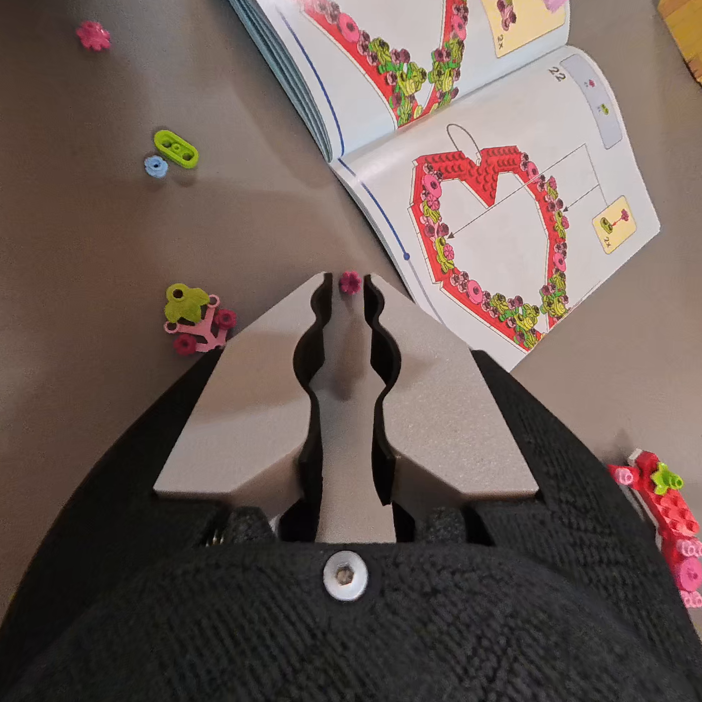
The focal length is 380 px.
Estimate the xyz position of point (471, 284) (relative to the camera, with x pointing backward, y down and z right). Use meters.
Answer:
(-0.178, -0.033, 0.057)

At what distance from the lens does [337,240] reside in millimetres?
158

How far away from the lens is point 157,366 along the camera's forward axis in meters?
0.136

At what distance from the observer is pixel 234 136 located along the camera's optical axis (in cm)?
14.3

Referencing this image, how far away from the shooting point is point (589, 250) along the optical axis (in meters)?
0.205

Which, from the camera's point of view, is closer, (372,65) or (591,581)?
(591,581)

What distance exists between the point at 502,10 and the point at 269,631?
0.246 metres

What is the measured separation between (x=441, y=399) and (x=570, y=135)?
0.192 metres

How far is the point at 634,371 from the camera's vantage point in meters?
0.218

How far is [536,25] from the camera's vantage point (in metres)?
0.180

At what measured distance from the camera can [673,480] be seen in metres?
0.197

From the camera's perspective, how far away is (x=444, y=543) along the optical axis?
60mm

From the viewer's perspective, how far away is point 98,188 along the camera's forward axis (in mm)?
128

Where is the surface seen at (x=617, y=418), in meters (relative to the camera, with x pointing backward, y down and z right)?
(-0.213, 0.034, 0.144)

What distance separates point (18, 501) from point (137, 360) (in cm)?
5.3

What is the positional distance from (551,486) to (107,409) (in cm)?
13.3

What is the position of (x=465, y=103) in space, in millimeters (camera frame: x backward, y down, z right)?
(-176, -124, 56)

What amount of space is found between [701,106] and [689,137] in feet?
0.100

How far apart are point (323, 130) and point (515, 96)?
11.1 centimetres

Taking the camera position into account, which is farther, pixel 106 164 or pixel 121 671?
pixel 106 164
